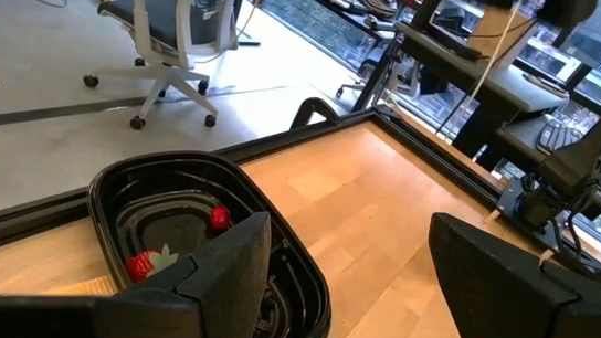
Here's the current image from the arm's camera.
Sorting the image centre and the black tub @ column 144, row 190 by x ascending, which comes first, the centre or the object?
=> the object
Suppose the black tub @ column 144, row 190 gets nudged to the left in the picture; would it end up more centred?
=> no
